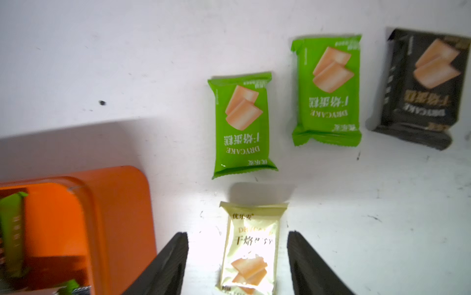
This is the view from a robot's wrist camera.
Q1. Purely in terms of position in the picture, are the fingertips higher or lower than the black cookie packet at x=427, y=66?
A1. In the picture, the fingertips appear lower than the black cookie packet at x=427, y=66.

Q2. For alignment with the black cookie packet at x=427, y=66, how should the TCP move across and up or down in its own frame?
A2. The alignment correction needed for the black cookie packet at x=427, y=66 in the gripper's own frame is 139 millimeters to the right and 82 millimeters up.

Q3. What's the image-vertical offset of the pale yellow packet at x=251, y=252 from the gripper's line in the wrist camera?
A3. The TCP, moving up or down in the tool frame to center on the pale yellow packet at x=251, y=252, needs to go 41 millimeters down.

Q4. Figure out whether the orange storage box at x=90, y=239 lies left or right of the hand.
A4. The side of the gripper that the orange storage box is on is the left.

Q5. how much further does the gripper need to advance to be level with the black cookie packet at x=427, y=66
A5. Moving straight along its axis, the tool tip reaches the level of the black cookie packet at x=427, y=66 after 70 millimeters.

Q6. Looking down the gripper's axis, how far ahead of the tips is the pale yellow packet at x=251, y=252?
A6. Ignoring sideways offset, the pale yellow packet at x=251, y=252 is ahead of the fingertips along the gripper's axis by 20 millimeters.

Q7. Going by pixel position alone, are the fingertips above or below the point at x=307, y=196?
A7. In the shot, the fingertips are below the point at x=307, y=196.

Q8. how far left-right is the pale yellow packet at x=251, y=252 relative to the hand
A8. I need to move sideways to line up with the pale yellow packet at x=251, y=252, and the move is 12 millimeters to the right.

